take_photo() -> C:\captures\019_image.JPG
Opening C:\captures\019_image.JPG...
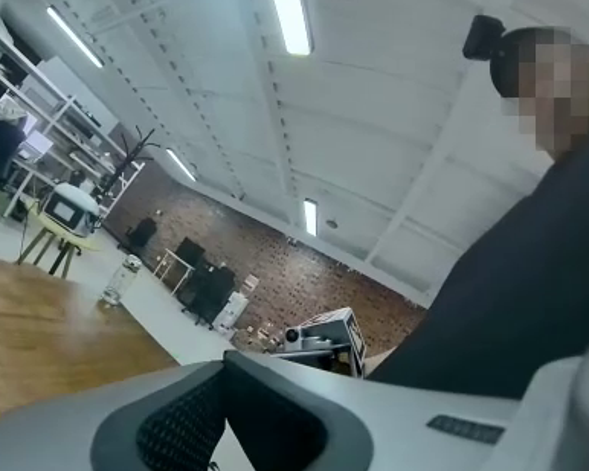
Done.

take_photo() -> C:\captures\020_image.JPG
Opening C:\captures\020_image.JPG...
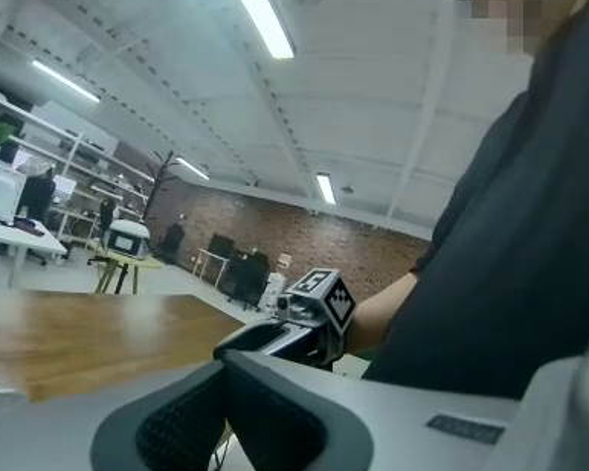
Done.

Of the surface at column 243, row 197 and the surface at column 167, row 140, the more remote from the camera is the surface at column 243, row 197.
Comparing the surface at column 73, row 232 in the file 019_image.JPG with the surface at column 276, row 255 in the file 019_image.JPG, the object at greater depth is the surface at column 276, row 255 in the file 019_image.JPG.
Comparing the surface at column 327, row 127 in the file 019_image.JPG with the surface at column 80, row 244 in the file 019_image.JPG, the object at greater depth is the surface at column 327, row 127 in the file 019_image.JPG.
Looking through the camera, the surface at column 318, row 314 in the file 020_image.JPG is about 0.30 m away.
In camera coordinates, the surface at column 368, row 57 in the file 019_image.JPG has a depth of 1.57 m.
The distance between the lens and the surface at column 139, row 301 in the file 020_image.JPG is 0.67 m.
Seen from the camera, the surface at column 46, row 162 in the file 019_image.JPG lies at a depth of 2.26 m.
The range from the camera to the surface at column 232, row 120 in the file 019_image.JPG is 3.09 m.
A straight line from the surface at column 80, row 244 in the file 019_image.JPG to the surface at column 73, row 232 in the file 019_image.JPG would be 0.11 m long.
